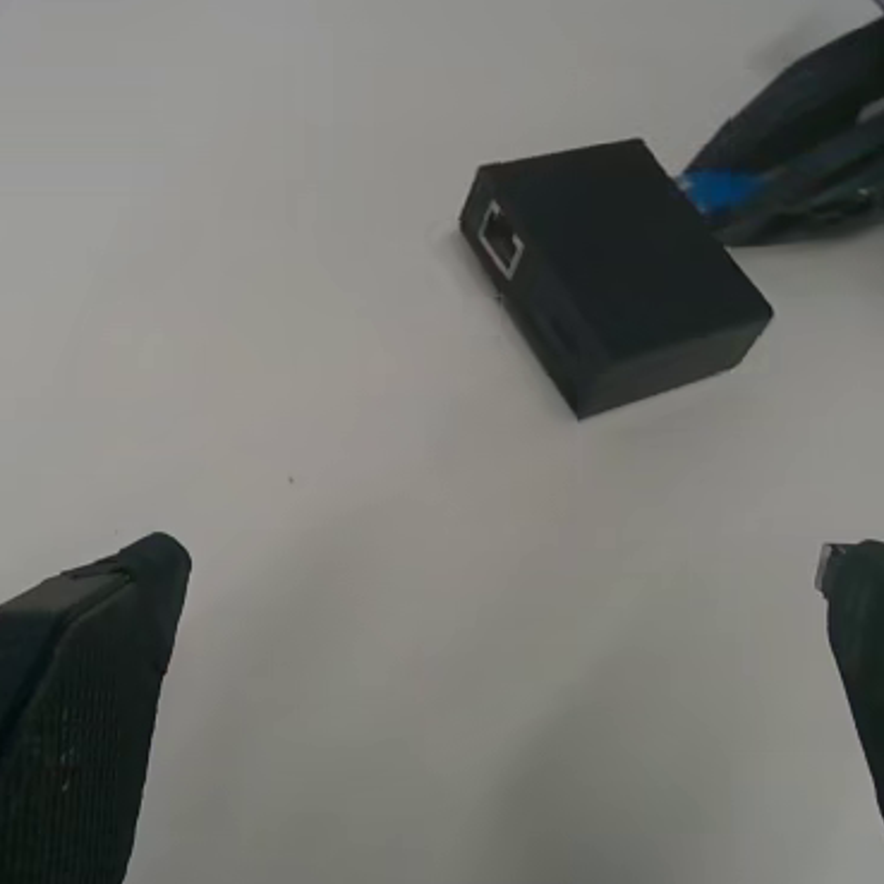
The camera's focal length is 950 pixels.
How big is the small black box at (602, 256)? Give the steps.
True size ≈ 6.0 cm
Opposite edges: (538, 159), (687, 382)
Size in the image = √((687 - 538)² + (382 - 159)²) = 268 px
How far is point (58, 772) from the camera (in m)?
0.07
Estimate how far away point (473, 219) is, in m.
0.21
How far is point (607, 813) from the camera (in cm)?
14.9
